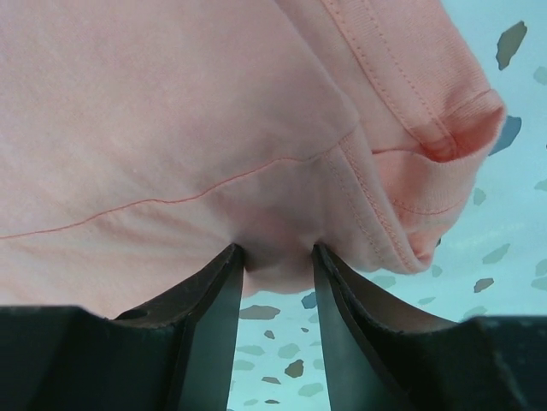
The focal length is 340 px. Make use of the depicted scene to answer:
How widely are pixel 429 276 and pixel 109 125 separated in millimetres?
154

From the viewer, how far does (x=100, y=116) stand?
0.378 feet

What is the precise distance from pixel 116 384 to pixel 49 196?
11.7 centimetres

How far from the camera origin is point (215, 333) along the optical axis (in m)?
0.086

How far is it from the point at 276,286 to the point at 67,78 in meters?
0.117

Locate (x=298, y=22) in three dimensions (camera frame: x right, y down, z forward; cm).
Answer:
(0.5, -5.6, 9.9)

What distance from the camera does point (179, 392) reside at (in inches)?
2.48

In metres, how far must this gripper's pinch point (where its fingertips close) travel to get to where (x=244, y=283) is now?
0.025

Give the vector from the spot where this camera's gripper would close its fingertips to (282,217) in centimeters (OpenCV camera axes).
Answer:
(0.2, -1.5, -1.1)

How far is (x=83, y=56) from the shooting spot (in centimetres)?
10.4

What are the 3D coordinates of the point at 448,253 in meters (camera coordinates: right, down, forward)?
(0.078, 0.020, 0.155)

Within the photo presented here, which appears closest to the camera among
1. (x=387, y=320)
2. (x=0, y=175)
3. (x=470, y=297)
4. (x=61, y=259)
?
(x=387, y=320)

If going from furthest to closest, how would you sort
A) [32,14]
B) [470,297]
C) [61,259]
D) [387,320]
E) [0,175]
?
[470,297], [61,259], [0,175], [32,14], [387,320]

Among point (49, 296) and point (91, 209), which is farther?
point (49, 296)

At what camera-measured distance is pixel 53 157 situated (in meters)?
0.124

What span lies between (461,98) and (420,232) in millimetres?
52

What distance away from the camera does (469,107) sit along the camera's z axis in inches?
4.36

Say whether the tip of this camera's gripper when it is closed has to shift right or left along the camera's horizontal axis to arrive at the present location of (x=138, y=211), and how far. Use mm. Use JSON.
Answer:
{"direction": "left", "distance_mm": 56}

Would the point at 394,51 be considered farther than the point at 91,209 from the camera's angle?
No

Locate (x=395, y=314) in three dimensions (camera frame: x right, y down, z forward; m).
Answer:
(0.025, 0.022, 0.072)

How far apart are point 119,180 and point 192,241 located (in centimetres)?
3.8

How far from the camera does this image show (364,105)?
113 millimetres

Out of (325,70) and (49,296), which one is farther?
(49,296)

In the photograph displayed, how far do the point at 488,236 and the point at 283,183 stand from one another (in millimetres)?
97

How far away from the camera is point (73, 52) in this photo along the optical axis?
10.3 cm

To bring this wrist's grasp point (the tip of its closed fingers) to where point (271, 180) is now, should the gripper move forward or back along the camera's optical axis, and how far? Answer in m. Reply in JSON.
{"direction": "back", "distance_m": 0.021}

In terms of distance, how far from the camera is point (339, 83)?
10.9 centimetres
